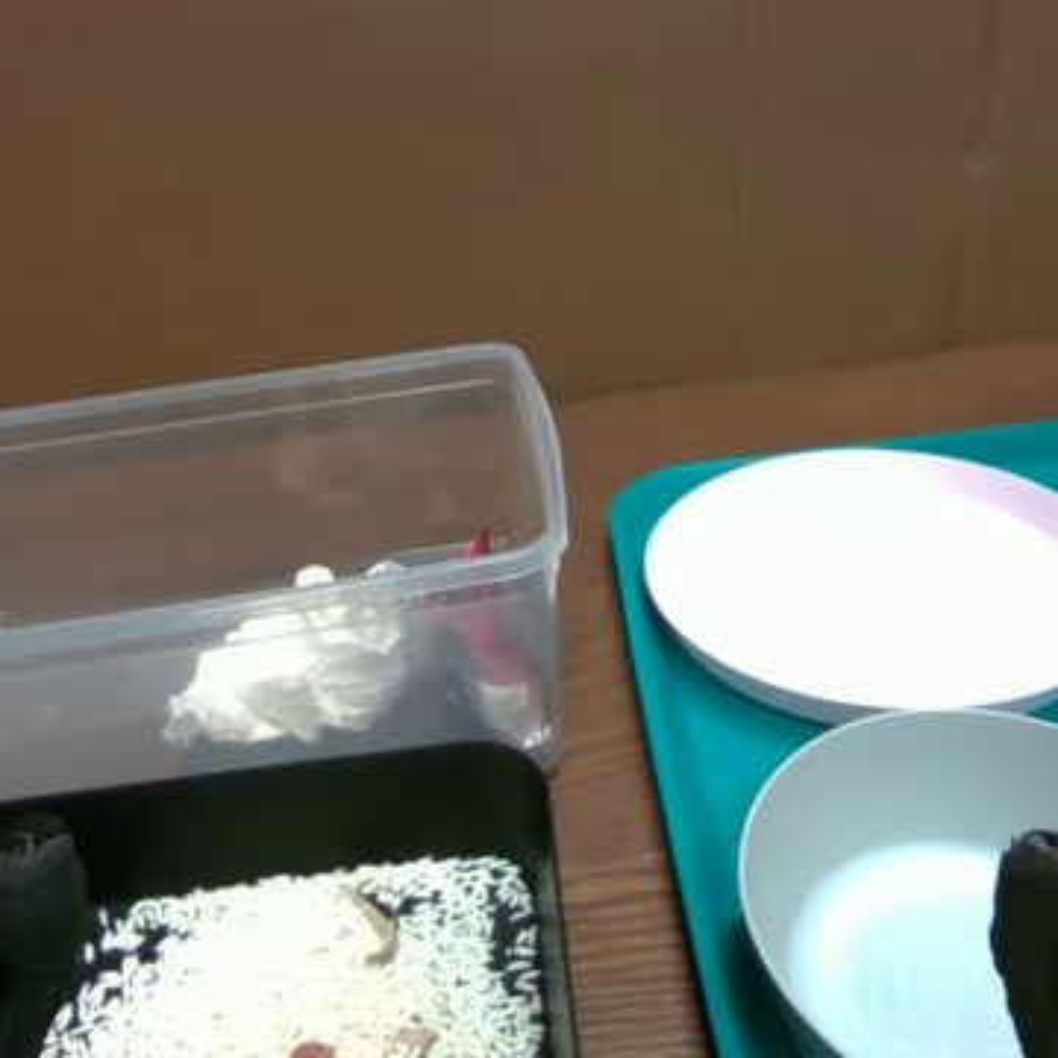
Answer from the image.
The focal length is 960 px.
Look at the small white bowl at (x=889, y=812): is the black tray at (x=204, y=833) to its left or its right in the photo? left
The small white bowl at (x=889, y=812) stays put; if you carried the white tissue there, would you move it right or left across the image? right
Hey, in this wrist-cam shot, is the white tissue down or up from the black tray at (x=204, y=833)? up
